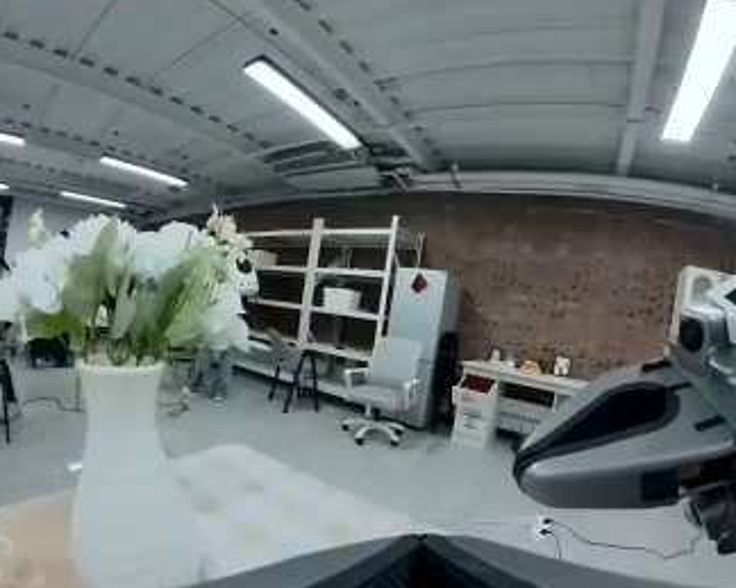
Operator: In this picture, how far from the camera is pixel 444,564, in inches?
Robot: roughly 3.0in
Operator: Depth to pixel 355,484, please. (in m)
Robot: roughly 1.918m
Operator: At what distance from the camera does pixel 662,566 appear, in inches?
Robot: roughly 41.3in
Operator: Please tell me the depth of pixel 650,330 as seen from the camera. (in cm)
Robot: roughly 257.6cm
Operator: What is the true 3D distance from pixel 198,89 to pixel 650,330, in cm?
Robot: roughly 479.7cm
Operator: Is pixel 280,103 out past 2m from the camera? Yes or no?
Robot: yes
